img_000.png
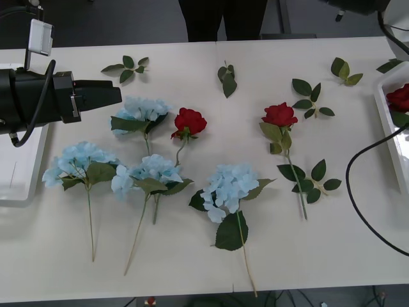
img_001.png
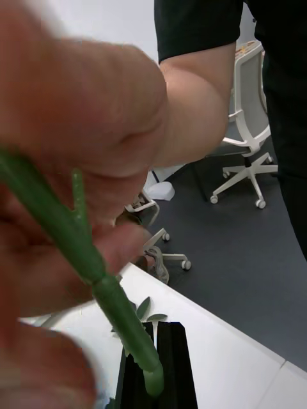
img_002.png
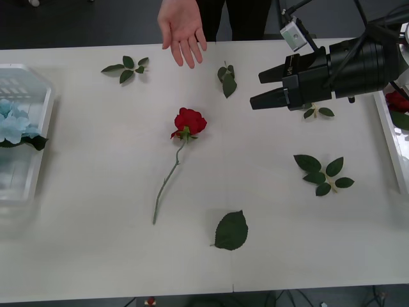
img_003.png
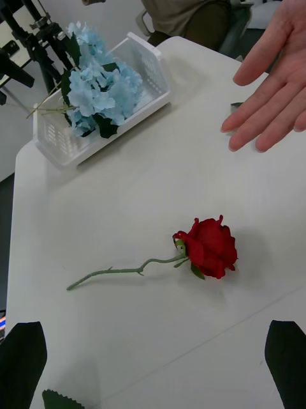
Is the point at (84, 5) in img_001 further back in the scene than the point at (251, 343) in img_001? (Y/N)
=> Y
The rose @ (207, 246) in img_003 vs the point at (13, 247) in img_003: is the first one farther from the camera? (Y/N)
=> N
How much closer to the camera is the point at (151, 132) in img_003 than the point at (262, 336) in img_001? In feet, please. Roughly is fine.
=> 2 ft
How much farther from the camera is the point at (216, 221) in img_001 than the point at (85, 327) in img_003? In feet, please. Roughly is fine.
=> 5 ft
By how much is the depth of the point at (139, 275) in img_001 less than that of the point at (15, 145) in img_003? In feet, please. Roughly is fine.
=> 6 ft
